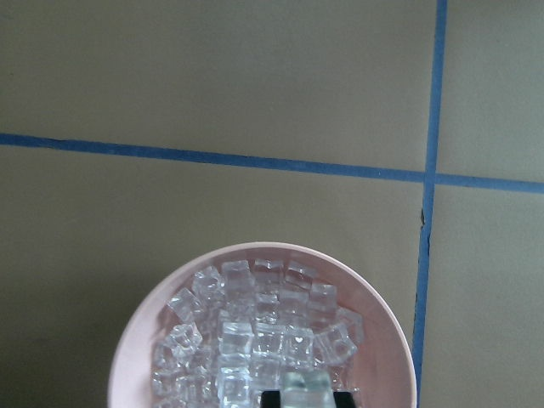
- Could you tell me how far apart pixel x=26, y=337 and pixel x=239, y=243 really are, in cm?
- About 20.3cm, straight-line.
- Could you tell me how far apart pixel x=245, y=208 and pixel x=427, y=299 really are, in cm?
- About 18.9cm, straight-line.
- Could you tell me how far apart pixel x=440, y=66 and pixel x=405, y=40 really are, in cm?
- About 4.1cm, straight-line.
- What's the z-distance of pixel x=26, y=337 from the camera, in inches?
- Pixel x=26, y=337 sits about 13.5in away.
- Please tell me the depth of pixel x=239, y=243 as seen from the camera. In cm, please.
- I'd estimate 35.6cm.
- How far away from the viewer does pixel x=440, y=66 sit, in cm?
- Somewhere near 37.0cm.
